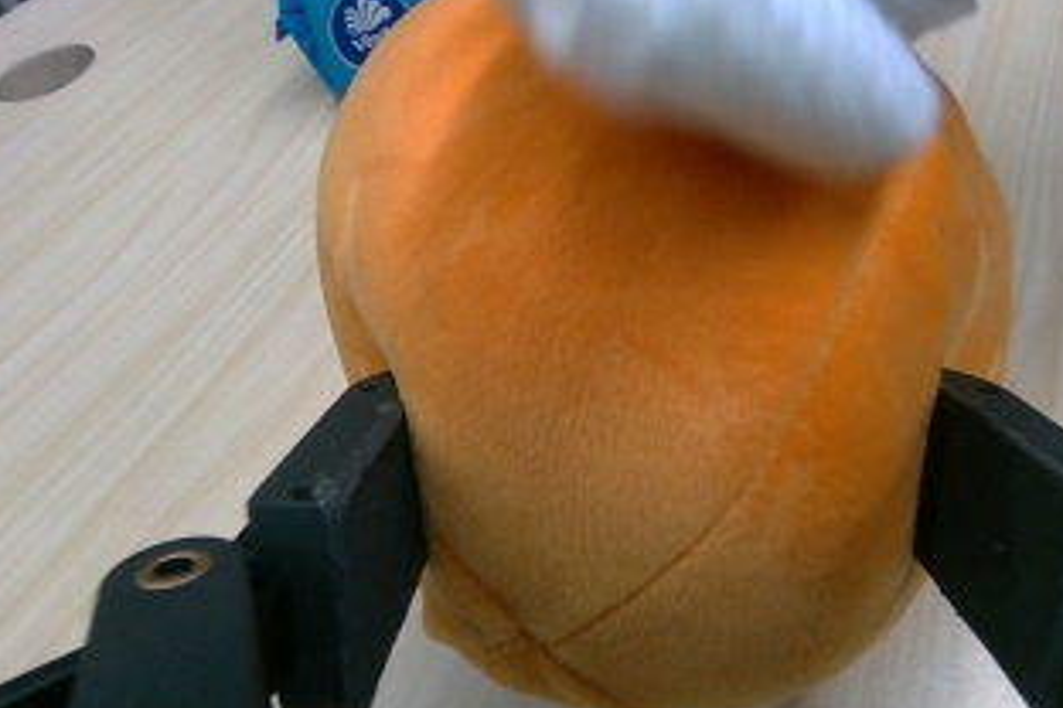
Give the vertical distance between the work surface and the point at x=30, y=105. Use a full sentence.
Relative to the work surface, the height of the point at x=30, y=105 is 0.0 cm.
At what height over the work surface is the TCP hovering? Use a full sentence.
To bring its tips level with the work surface, the hand must descend 6.8 cm.
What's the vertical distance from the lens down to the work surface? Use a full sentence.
The lens's height over the work surface is 16.3 cm.
